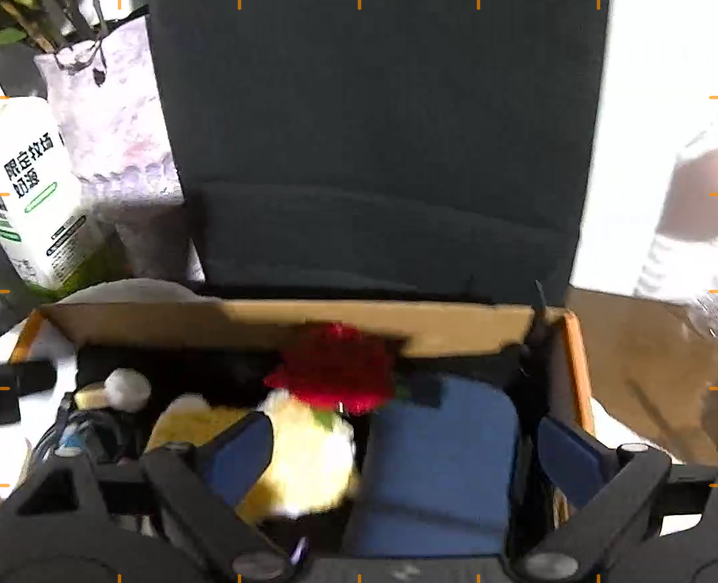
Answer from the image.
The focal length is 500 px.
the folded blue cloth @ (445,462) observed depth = 20 centimeters
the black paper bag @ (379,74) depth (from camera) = 23 centimeters
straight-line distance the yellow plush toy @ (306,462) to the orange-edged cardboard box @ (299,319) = 8 centimeters
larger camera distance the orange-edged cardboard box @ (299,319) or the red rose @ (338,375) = the orange-edged cardboard box
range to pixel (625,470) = 8 centimeters
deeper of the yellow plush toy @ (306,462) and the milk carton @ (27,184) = the milk carton
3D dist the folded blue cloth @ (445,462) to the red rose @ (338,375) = 6 centimeters
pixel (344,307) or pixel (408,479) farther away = pixel (344,307)
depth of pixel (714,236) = 31 centimeters
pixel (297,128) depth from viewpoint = 27 centimeters
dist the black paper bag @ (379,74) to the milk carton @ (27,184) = 30 centimeters
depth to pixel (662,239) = 34 centimeters
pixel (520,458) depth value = 22 centimeters
